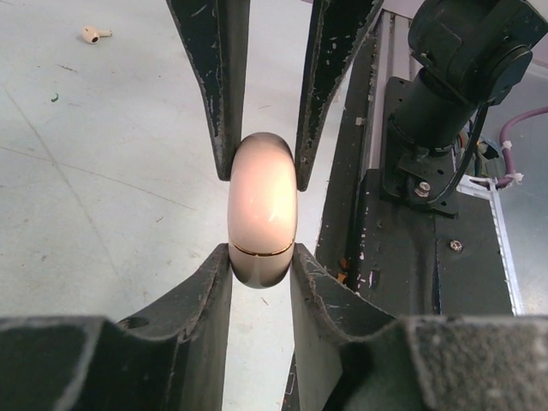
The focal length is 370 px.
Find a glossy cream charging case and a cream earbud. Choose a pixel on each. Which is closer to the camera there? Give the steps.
Glossy cream charging case: at (263, 210), depth ≈ 11.1 cm
Cream earbud: at (93, 34), depth ≈ 38.0 cm
Depths: 11.1 < 38.0
Answer: glossy cream charging case
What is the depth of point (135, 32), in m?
0.409
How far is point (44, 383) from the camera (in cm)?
3.1
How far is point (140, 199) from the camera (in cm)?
27.1
